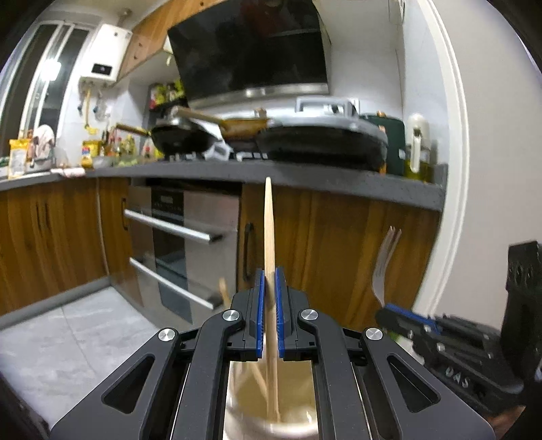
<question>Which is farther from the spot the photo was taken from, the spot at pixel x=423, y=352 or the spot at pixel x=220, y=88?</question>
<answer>The spot at pixel x=220, y=88</answer>
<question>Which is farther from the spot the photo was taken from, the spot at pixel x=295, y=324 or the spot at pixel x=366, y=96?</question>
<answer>The spot at pixel x=366, y=96</answer>
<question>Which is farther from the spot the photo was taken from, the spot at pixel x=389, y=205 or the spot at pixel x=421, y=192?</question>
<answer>The spot at pixel x=389, y=205</answer>
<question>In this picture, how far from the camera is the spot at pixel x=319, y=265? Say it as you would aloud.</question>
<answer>Forty-four centimetres</answer>
